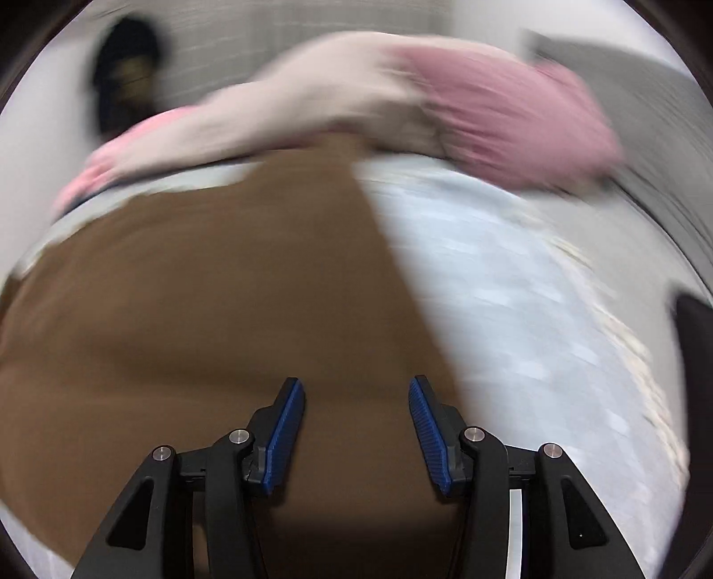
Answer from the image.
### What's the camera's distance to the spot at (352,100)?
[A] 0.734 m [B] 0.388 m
B

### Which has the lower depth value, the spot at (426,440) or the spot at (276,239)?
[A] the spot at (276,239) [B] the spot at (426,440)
B

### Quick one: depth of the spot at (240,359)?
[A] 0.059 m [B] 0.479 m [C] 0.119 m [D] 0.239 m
C

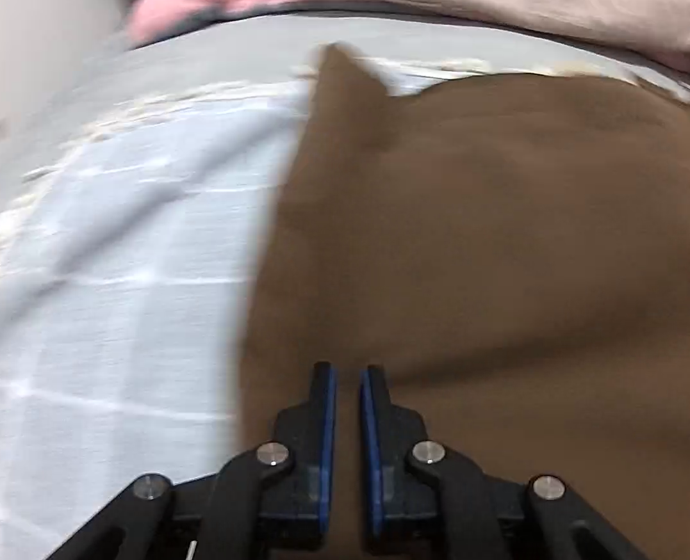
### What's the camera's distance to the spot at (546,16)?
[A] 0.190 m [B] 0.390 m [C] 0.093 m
B

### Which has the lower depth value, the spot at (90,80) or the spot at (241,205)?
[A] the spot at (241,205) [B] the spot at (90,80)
A

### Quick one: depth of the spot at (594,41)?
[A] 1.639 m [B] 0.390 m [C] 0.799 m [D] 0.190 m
B

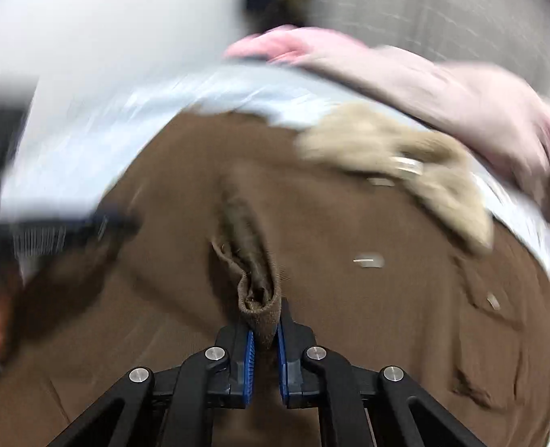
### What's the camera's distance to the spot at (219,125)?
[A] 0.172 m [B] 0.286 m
B

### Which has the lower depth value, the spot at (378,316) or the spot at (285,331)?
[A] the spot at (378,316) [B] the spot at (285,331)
B

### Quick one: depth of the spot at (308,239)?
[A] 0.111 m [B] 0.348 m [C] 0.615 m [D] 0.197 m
D

